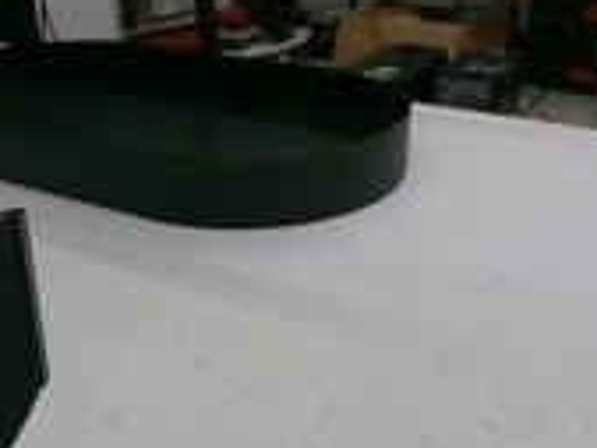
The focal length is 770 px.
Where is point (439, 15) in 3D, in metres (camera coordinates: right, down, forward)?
(0.493, -0.725, 2.644)

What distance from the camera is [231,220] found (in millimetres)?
313

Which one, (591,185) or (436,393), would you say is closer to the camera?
(436,393)

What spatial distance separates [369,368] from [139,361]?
0.224ft

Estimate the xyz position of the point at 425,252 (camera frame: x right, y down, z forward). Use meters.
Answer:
(0.049, 0.011, 0.293)

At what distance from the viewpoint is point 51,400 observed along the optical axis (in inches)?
8.46

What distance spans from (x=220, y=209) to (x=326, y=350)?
9.8 centimetres

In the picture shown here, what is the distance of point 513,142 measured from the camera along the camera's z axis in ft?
1.322

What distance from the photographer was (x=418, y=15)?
264.4 centimetres

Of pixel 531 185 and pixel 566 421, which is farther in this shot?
pixel 531 185

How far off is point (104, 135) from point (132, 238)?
13.6cm

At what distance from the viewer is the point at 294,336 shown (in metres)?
0.242

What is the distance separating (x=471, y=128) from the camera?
1.408 feet

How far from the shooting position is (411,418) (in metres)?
0.205

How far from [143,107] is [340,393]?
0.308 m

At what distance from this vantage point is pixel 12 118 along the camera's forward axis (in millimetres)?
456

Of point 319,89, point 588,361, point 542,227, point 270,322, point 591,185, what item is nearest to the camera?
point 588,361

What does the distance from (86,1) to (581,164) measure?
2237 mm

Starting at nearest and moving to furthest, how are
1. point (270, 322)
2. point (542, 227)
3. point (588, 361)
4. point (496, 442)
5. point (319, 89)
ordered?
point (496, 442) → point (588, 361) → point (270, 322) → point (542, 227) → point (319, 89)

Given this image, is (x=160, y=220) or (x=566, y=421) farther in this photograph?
(x=160, y=220)

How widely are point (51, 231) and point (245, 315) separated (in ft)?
0.357

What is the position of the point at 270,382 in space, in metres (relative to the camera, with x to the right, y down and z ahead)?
(-0.008, 0.045, 0.221)

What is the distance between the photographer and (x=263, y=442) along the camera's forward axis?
7.80 inches
